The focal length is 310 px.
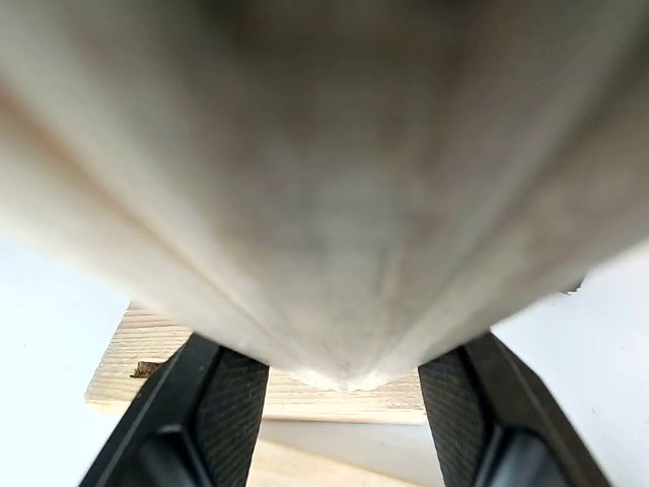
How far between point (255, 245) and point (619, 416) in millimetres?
255

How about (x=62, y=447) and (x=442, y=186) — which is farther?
(x=62, y=447)

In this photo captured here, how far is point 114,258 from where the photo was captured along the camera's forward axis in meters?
0.055

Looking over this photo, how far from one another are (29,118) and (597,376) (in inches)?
11.26

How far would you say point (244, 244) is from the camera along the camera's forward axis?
50 millimetres

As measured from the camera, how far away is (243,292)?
0.059 meters

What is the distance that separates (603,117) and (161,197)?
6.1cm

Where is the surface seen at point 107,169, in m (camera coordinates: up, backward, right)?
(0.013, -0.043, -0.032)

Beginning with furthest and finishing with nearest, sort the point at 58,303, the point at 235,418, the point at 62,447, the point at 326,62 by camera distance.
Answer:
the point at 58,303 > the point at 62,447 > the point at 235,418 > the point at 326,62

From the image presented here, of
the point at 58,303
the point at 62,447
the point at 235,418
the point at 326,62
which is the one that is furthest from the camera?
the point at 58,303

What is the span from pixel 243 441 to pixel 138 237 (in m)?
0.051

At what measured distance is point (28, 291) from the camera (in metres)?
0.314

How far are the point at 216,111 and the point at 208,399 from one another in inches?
1.94

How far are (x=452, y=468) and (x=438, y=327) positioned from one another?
0.032 m

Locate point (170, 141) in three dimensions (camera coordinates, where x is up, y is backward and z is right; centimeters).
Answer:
(1.6, -4.1, -2.1)

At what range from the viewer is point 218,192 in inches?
1.76

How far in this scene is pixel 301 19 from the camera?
0.107 feet

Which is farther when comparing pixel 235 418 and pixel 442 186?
pixel 235 418

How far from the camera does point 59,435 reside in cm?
22.5

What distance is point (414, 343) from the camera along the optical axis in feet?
0.228

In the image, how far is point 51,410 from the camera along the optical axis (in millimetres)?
237

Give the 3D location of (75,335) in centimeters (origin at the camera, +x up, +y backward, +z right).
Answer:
(-6.5, -27.6, -23.2)

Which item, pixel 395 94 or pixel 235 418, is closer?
pixel 395 94
